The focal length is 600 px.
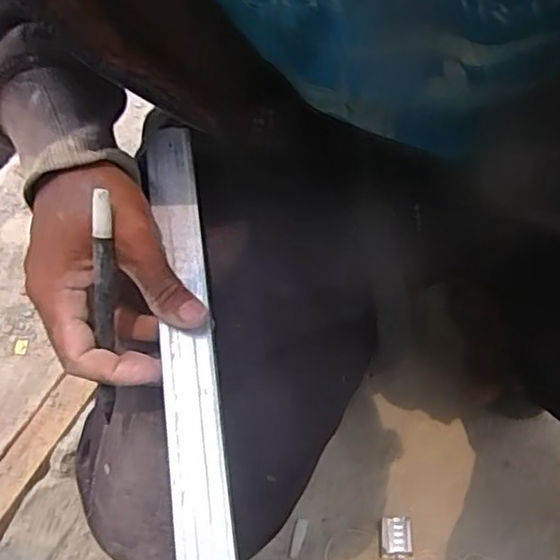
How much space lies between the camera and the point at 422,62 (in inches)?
11.39

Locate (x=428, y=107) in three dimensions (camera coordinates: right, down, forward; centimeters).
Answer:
(8.3, -9.2, 32.8)

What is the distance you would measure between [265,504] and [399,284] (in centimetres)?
17.3

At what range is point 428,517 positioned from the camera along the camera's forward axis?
1.814 ft

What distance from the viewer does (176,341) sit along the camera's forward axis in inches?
13.58

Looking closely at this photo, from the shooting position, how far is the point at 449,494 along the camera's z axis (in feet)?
1.850

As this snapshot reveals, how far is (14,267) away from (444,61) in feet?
2.039

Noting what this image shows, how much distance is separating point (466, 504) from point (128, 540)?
33.3 centimetres

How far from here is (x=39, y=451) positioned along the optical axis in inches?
24.50

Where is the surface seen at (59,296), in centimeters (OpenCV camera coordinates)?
(-11.1, 1.1, 33.8)

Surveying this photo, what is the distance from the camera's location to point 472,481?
568 millimetres

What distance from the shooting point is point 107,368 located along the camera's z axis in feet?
1.115

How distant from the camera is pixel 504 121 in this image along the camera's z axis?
1.042 ft

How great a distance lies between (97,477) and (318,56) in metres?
0.291

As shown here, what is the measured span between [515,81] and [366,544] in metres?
0.436

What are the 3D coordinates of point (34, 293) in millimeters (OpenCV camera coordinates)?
(-125, 10, 343)

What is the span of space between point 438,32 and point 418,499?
44.5 centimetres

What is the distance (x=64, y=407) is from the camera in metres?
0.646
